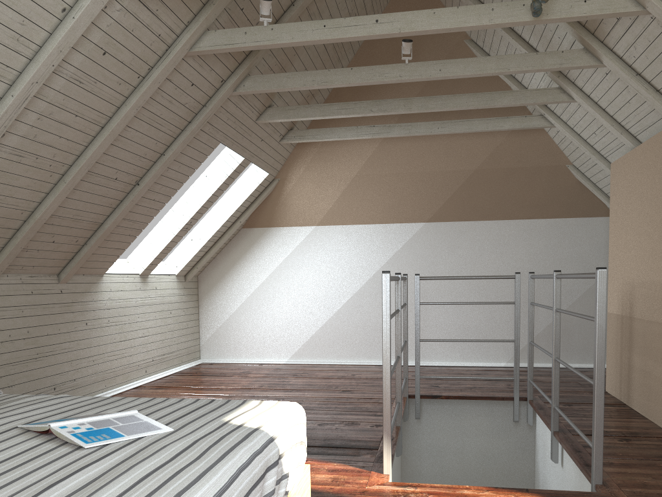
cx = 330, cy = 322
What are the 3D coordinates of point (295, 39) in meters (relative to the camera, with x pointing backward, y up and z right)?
(-2.59, 1.29, -0.16)

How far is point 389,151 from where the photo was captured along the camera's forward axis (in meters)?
4.73

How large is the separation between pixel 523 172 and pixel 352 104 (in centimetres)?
173

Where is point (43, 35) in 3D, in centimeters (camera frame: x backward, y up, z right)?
(-206, 104, -104)

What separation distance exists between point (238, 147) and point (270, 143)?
1.42 ft

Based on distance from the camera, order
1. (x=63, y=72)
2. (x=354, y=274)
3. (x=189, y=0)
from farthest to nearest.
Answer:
(x=354, y=274) → (x=189, y=0) → (x=63, y=72)

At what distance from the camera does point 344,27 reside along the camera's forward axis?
2.55 meters

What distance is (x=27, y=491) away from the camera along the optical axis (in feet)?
2.96

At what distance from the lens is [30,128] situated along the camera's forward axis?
2366mm

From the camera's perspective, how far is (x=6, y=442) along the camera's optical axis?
1.17 metres

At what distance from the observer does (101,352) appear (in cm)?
393

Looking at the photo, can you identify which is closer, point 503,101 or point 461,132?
point 503,101

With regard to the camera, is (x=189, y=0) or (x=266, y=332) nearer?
(x=189, y=0)

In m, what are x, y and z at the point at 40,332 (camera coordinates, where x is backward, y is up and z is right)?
(-3.32, -0.06, -1.70)

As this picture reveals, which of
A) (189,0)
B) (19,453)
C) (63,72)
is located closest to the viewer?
(19,453)

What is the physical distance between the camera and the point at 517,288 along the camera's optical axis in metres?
3.71

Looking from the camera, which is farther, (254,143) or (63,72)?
(254,143)

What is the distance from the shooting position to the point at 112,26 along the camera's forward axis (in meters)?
2.27

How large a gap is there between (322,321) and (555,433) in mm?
2811

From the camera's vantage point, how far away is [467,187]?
484 centimetres

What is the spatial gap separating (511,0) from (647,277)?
5.66 feet

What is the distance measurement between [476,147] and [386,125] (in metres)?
0.81

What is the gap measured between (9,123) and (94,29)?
0.49 metres
